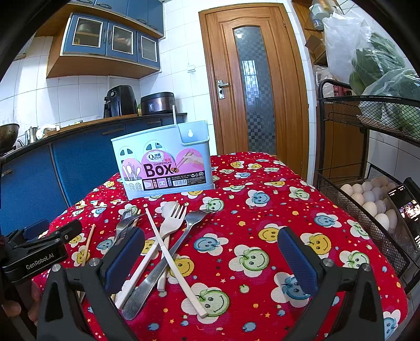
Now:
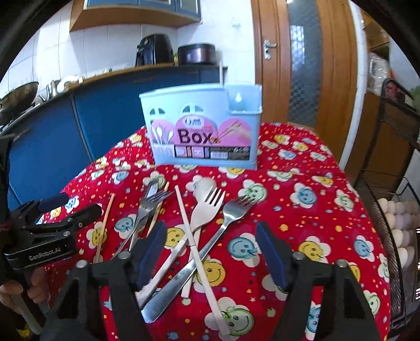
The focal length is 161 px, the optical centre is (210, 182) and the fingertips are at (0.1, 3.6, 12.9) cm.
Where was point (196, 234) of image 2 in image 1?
[165, 240]
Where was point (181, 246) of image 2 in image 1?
[153, 250]
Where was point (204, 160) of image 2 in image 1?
[168, 189]
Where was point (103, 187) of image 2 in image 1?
[84, 220]
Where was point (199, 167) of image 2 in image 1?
[164, 195]
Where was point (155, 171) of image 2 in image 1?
[128, 203]
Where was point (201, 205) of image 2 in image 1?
[168, 219]
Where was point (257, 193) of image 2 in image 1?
[216, 205]
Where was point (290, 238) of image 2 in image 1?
[249, 229]
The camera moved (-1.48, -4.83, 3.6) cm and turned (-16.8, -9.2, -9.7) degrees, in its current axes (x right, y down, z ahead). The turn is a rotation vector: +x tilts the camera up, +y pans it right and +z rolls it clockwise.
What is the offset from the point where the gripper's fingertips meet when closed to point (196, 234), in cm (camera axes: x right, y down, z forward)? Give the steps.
Same point in image 1: (165, 240)
Lens distortion: small
Without the rotation = (165, 240) rotated by (16.8, 9.2, 9.7) degrees = (189, 184)
Parallax in y = 184 - 234 = -50 px
Pixels from centre = 184 - 182 = 2 px
Depth = (focal length * move down - pixels from centre * move ahead) / parallax = (161 * (-4.83) - 2 * 3.6) / (-50) = (-777.63 - 7.2) / (-50) = -784.83 / (-50) = 15.7 cm
Right of the camera ~ -1.5 cm
Down from the camera ~ 5.3 cm
From the fingertips = (right, down, depth) - fingertips = (-1.5, 5.3, 15.7) - (0.1, 3.6, 12.9) = (-1.6, 1.7, 2.8) cm
Is that point where the fingertips would close? no
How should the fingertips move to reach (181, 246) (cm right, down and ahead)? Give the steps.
Same point in image 1: (153, 250)
Lens distortion: noticeable, but triangulation still works here
Without the rotation = (153, 250) rotated by (16.8, 9.2, 9.7) degrees = (178, 190)
Parallax in y = 190 - 246 = -56 px
Pixels from centre = 190 - 182 = 8 px
Depth = (focal length * move down - pixels from centre * move ahead) / parallax = (161 * (-4.83) - 8 * 3.6) / (-56) = (-777.63 - 28.8) / (-56) = -806.43 / (-56) = 14.4 cm
Right of the camera ~ -2.8 cm
Down from the camera ~ 6.2 cm
From the fingertips = (right, down, depth) - fingertips = (-2.8, 6.2, 14.4) - (0.1, 3.6, 12.9) = (-2.9, 2.6, 1.5) cm
Is that point where the fingertips would close? no
